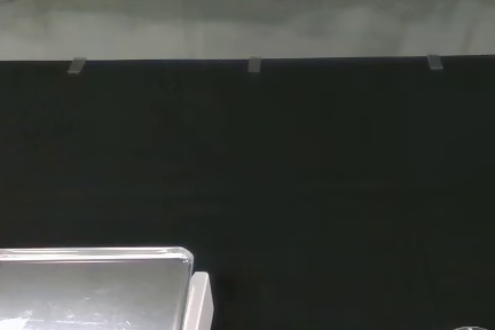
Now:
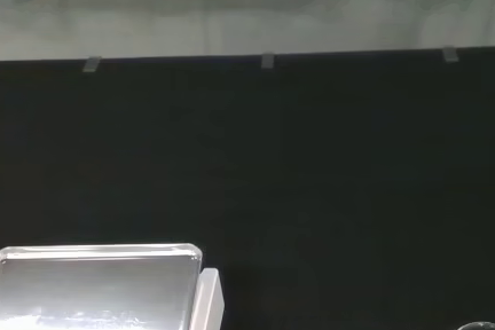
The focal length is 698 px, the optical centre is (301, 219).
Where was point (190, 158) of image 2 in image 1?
[178, 162]
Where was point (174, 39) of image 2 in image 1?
[160, 43]
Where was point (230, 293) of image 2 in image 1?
[220, 296]
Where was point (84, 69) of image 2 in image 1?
[69, 70]
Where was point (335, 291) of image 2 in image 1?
[324, 295]
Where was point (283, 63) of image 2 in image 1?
[269, 68]
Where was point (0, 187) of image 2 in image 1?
out of view
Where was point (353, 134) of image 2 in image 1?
[340, 140]
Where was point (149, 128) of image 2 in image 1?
[136, 132]
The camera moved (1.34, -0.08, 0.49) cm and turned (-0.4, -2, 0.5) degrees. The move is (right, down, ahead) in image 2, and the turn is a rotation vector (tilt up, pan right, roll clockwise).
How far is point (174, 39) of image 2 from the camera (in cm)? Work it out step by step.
In image 1: (160, 43)
Lens distortion: small
Without the rotation = (160, 43) rotated by (0.4, 2, -0.5) degrees = (183, 40)
Shift in x = 183 - 174 = 9 px, too small to triangulate
Depth by eye ≈ 110.7 cm
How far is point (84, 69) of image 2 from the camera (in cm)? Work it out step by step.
In image 1: (69, 70)
Lens distortion: small
Without the rotation = (69, 70) rotated by (0.4, 2, -0.5) degrees = (94, 68)
Shift in x = 94 - 84 = 10 px
Pixels from centre = 94 - 301 = -207 px
Depth = (focal length * move right - pixels from centre * move ahead) / shift = (698 * 1.34 - (-207) * 0.49) / 10 = (935.32 - (-101.43)) / 10 = 1036.75 / 10 = 103.7 cm
